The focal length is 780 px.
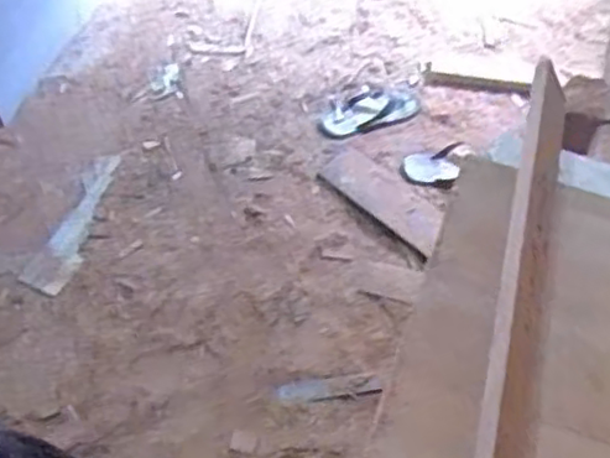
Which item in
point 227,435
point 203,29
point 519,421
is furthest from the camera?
point 203,29

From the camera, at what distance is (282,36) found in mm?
2133

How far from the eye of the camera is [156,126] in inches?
73.36

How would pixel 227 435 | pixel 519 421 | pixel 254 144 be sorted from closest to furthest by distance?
pixel 519 421
pixel 227 435
pixel 254 144

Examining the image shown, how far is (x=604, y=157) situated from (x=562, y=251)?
0.233 metres

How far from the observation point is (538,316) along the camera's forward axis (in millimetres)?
721

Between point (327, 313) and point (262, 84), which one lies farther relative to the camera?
point (262, 84)

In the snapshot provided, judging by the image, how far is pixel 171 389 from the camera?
155.1 centimetres

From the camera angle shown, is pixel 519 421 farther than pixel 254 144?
No

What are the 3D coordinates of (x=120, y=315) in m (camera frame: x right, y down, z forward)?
(-0.361, 0.169, 1.564)

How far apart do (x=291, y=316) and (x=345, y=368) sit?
6.31 inches

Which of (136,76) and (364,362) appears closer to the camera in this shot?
(364,362)

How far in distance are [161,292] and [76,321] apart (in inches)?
6.73

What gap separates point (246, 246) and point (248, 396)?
33.9 cm

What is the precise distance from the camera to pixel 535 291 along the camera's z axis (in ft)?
2.366

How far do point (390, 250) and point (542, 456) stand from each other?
1106 millimetres

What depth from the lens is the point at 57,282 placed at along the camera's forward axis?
1602 millimetres

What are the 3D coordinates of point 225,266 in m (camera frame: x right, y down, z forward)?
(-0.166, 0.080, 1.673)

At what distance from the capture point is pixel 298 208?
5.825 feet

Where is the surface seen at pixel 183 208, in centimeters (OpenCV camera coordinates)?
(-26.5, -4.5, 174.4)

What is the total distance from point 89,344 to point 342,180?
0.674 metres

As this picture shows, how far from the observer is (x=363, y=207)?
180.5cm

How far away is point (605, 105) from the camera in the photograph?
1038 millimetres
